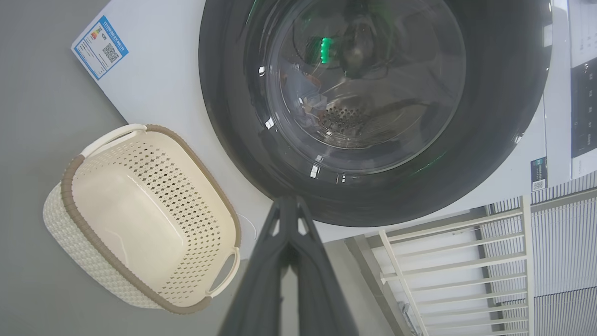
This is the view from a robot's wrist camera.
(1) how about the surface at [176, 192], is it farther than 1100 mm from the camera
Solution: no
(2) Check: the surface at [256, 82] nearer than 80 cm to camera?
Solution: yes
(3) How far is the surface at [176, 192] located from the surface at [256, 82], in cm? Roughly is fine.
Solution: 31 cm
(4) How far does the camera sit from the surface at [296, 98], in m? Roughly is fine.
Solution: 0.43 m
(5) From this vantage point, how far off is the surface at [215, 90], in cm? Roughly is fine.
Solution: 40 cm
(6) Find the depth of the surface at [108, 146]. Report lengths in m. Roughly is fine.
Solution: 0.35 m
